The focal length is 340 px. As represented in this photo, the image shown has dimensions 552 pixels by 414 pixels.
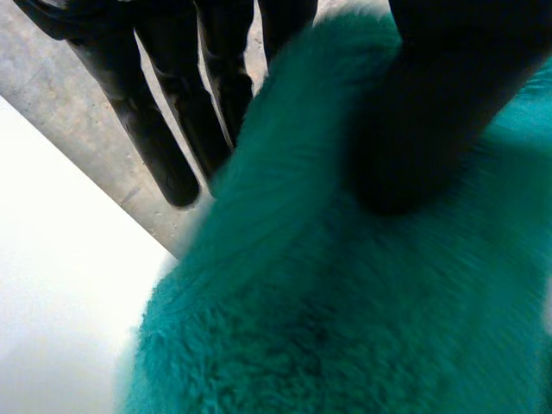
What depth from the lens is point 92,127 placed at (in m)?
0.43

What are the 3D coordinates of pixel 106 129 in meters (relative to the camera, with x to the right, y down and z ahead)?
(-0.221, -0.104, 0.437)

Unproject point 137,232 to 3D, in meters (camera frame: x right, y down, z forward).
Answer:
(-0.177, 0.029, 0.429)

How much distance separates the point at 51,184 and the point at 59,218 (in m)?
0.05

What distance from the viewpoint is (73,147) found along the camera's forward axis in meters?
0.43

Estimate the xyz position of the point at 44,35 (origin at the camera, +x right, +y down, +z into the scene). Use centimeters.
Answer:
(-28.4, -21.3, 41.0)

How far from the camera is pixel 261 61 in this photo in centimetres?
46.4

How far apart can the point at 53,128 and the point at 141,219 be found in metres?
0.15

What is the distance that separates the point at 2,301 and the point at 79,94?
0.26 m

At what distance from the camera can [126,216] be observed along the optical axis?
43.7 cm

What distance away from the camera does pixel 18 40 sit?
1.329ft

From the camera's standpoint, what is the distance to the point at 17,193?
362mm

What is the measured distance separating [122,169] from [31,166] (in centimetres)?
9.9

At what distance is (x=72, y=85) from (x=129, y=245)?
0.22 metres

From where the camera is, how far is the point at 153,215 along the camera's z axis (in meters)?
0.46

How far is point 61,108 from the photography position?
1.390 feet

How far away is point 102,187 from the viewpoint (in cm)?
44.5
